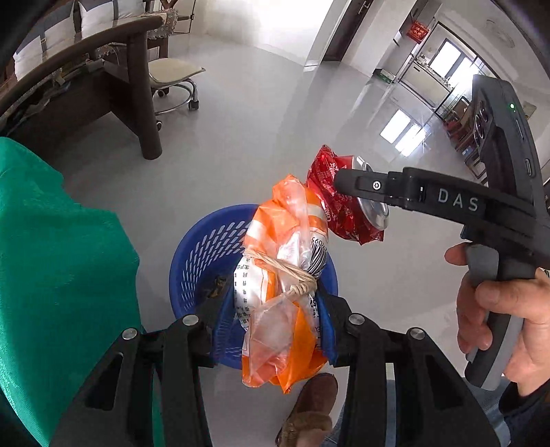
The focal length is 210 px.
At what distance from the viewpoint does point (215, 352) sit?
67mm

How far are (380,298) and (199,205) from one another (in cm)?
65.3

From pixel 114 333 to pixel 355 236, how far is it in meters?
0.194

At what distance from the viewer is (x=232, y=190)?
642 millimetres

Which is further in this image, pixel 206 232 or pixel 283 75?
pixel 283 75

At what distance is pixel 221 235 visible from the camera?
358mm

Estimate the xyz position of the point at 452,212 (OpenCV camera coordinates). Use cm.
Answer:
(7.6, -0.8, 6.6)

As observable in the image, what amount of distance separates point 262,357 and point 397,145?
1648 millimetres

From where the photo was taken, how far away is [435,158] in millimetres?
1543

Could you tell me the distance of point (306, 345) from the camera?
0.085 m

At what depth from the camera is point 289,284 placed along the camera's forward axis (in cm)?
9.6

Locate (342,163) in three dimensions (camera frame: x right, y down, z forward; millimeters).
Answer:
(53, -52, 153)

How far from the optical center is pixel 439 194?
6.9 cm

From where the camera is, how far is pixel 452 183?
0.212ft

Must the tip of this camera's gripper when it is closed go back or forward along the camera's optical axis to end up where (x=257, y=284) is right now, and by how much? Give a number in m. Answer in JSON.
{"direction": "back", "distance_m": 0.033}

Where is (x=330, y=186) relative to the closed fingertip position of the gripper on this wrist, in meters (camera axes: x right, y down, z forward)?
(0.042, -0.068, 0.020)

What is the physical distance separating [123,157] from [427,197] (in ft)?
2.706

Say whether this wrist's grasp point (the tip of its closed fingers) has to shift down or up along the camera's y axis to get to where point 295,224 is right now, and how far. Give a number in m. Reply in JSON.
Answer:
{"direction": "up", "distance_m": 0.038}

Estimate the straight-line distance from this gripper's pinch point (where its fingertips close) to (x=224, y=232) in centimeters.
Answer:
24.7

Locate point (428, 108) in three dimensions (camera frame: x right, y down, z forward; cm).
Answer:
(324.7, -257.2, 299.3)

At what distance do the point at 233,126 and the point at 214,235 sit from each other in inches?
25.21

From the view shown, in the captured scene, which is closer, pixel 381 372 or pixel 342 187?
pixel 381 372

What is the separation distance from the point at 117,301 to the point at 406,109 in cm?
310.8

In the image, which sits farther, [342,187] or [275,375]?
[342,187]

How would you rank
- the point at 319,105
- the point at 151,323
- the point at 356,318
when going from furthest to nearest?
the point at 319,105, the point at 151,323, the point at 356,318

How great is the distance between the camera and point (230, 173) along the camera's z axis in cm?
67.2

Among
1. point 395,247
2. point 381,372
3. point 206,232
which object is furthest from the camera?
point 395,247
